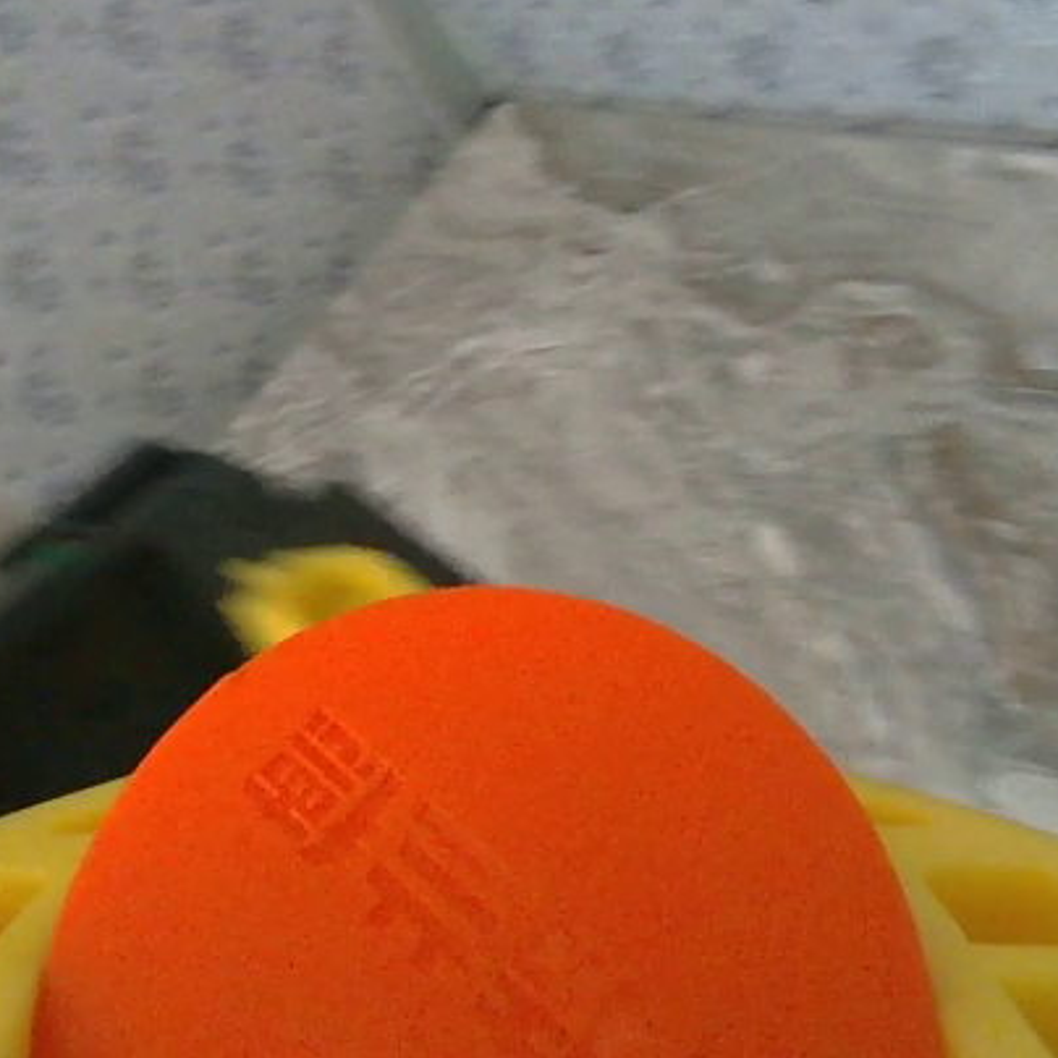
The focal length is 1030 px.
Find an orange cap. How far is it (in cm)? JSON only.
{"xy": [475, 823], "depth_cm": 6.1}
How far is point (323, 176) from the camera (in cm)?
83.8
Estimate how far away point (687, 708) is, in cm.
6.6
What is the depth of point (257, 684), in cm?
6.8
